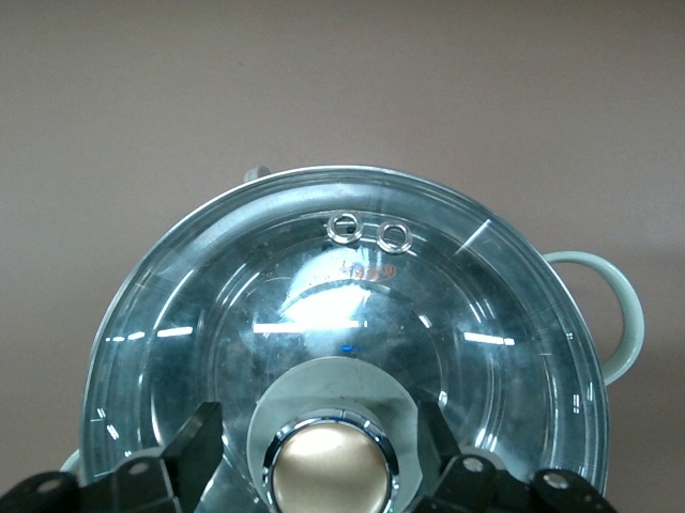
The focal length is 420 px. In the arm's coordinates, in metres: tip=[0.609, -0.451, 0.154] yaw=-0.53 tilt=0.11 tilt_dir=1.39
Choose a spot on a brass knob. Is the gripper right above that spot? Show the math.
Brass knob: at (329, 467)
Going straight down, the gripper lands at: (319, 417)
Error right in the picture ≈ 0.006 m
Error up in the picture ≈ -0.006 m
Picture right, in the arm's axes = (cos(yaw), sin(yaw)) = (cos(-0.53), sin(-0.53)) = (0.863, -0.506)
Picture up, in the arm's axes = (-sin(yaw), cos(yaw)) = (0.506, 0.863)
Move = error right × picture right + error up × picture up = 0.006 × (0.863, -0.506) + (-0.006) × (0.506, 0.863) = (0.002, -0.008) m
Goal = tip + move = (0.609, -0.451) + (0.002, -0.008) = (0.611, -0.459) m
Length of the move = √(0.002² + (-0.008)²) = 0.008 m
Lined up (within 0.02 m)? 0.008 < 0.02, so yes
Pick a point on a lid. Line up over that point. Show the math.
Lid: at (353, 310)
Going straight down, the gripper lands at: (319, 417)
Error right in the picture ≈ 0.013 m
Error up in the picture ≈ 0.037 m
Picture right, in the arm's axes = (cos(yaw), sin(yaw)) = (cos(-0.53), sin(-0.53)) = (0.863, -0.506)
Picture up, in the arm's axes = (-sin(yaw), cos(yaw)) = (0.506, 0.863)
Move = error right × picture right + error up × picture up = 0.013 × (0.863, -0.506) + 0.037 × (0.506, 0.863) = (0.030, 0.025) m
Goal = tip + move = (0.609, -0.451) + (0.030, 0.025) = (0.639, -0.426) m
Length of the move = √(0.030² + 0.025²) = 0.039 m
Lined up before the move (within 0.02 m)? 0.039 ≥ 0.02, so no
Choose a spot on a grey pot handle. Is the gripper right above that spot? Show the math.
Grey pot handle: at (630, 322)
Going straight down, the gripper lands at: (319, 417)
Error right in the picture ≈ 0.153 m
Error up in the picture ≈ 0.029 m
Picture right, in the arm's axes = (cos(yaw), sin(yaw)) = (cos(-0.53), sin(-0.53)) = (0.863, -0.506)
Picture up, in the arm's axes = (-sin(yaw), cos(yaw)) = (0.506, 0.863)
Move = error right × picture right + error up × picture up = 0.153 × (0.863, -0.506) + 0.029 × (0.506, 0.863) = (0.147, -0.052) m
Goal = tip + move = (0.609, -0.451) + (0.147, -0.052) = (0.756, -0.503) m
Length of the move = √(0.147² + (-0.052)²) = 0.156 m
Lined up (within 0.02 m)? 0.156 ≥ 0.02, so no
